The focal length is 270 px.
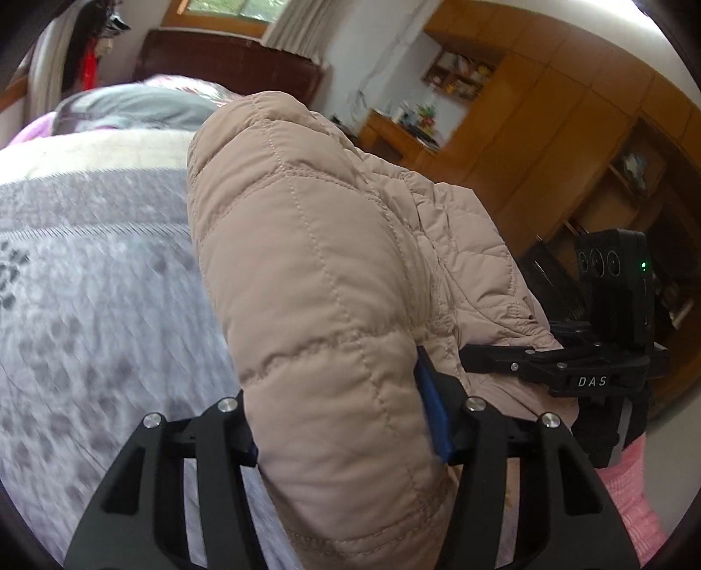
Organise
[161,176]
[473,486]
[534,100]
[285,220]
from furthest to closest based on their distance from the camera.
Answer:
1. [534,100]
2. [161,176]
3. [285,220]
4. [473,486]

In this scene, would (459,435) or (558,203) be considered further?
(558,203)

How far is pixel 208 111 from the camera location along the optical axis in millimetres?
601

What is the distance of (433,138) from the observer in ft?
7.578

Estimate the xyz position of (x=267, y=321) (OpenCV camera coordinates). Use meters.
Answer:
(-0.027, 0.010, 0.083)

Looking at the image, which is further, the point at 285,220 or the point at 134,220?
the point at 134,220

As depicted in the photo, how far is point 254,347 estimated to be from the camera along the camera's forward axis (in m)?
0.082

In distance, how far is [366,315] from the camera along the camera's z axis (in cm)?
9.0

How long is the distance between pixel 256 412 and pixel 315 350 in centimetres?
2.9

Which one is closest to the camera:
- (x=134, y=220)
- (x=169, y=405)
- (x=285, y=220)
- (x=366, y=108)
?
(x=285, y=220)

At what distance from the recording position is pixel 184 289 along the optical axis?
22.2cm

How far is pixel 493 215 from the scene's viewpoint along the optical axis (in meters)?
1.554

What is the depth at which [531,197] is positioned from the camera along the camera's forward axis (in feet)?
4.319

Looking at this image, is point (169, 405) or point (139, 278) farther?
point (139, 278)

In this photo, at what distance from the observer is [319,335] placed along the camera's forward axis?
0.271 ft

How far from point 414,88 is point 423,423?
3310 millimetres

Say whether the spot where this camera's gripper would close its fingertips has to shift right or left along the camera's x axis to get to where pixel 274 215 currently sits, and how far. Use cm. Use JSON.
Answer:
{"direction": "left", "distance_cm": 3.0}

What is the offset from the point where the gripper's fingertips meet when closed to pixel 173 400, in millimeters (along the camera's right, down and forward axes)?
(-135, 50, 27)

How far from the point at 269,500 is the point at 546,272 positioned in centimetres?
121.1

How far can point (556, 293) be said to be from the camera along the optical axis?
89.6 cm

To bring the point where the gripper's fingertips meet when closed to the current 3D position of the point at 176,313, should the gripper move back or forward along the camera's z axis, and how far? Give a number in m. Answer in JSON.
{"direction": "forward", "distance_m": 0.073}

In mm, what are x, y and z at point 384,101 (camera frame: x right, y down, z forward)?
(348, -2048, 2405)

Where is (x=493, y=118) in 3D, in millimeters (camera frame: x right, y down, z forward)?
(993, -1201, 1420)

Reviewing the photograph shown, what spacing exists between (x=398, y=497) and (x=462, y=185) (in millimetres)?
2003

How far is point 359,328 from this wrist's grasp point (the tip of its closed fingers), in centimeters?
4.9

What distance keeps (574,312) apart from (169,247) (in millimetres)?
1262

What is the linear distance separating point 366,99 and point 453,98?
3.057 feet
